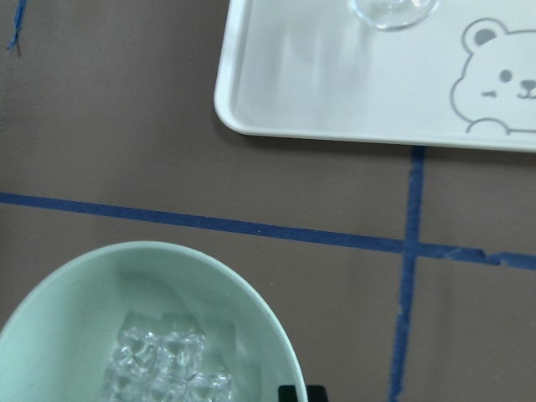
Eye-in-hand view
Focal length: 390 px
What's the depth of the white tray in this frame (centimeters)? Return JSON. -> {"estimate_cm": 31.7}
